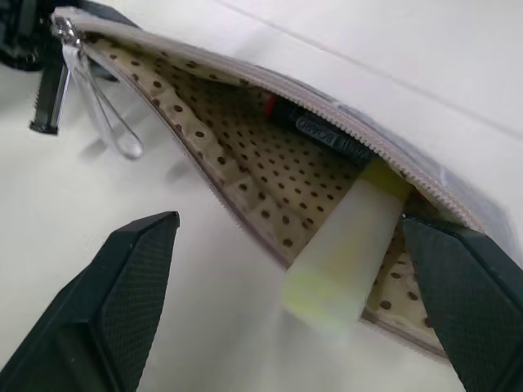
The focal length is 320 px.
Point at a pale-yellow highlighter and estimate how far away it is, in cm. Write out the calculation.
Pixel: (343, 244)
Edge pixels: (320, 227), (379, 266)
Size in the image = sqrt((379 - 320)**2 + (266 - 227)**2) = 71 px
Actual size ~ 2.3 cm
Distance = focal length * actual size / size in the image = 320 * 2.3 / 71 = 10.4 cm
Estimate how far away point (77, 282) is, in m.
0.062
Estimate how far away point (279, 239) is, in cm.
12.3
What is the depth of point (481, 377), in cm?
6.5
